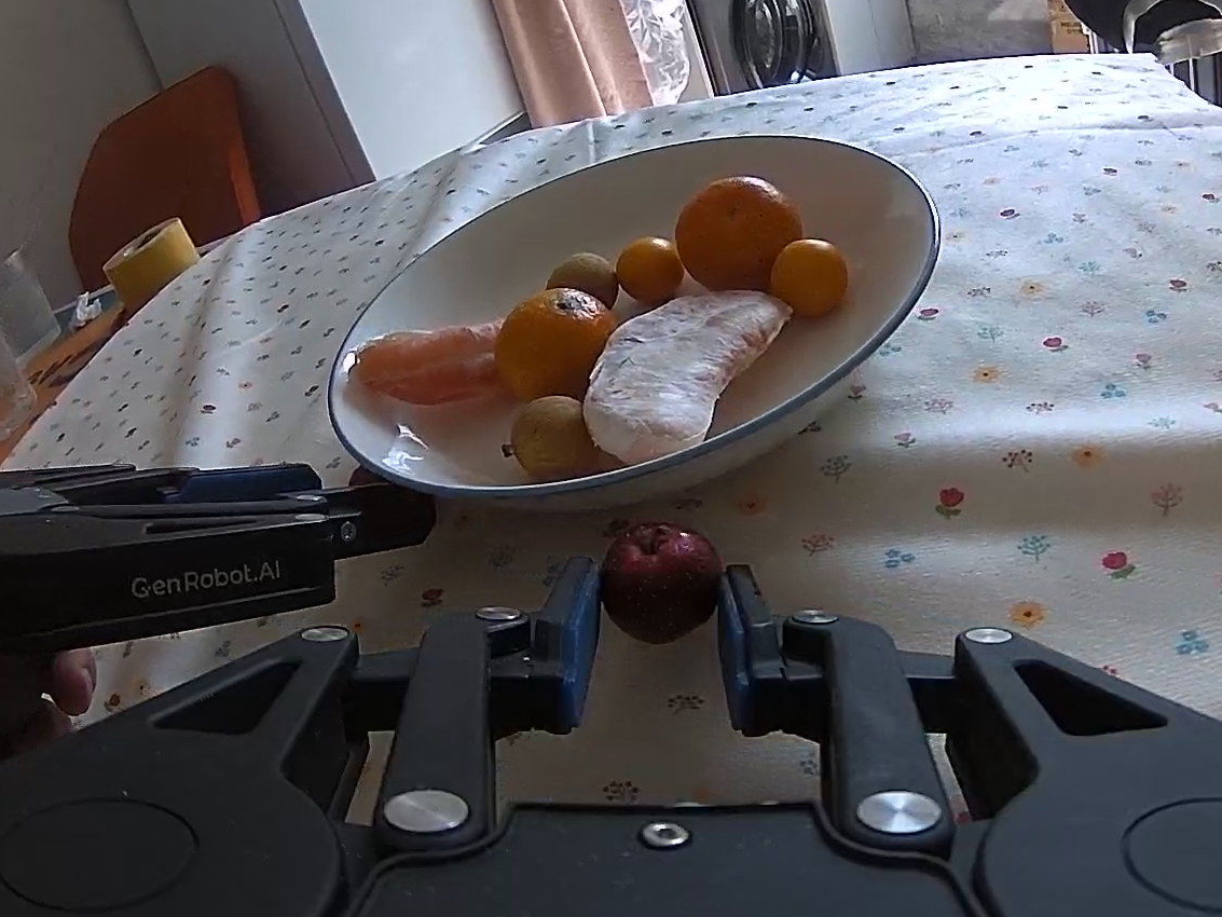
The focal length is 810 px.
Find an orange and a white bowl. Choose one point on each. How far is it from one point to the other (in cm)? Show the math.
Orange: pixel (733, 227), depth: about 26.5 cm
White bowl: pixel (853, 197), depth: about 27.0 cm
Difference across the image: about 4.4 cm
Depth difference = 27.0 - 26.5 = 0.5 cm
Straight-line distance = sqrt(difference across the image^2 + depth difference^2) = sqrt(4.4^2 + 0.5^2) = 4.4 cm
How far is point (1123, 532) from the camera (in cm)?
16.4
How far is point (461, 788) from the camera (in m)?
0.060
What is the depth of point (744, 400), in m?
0.228
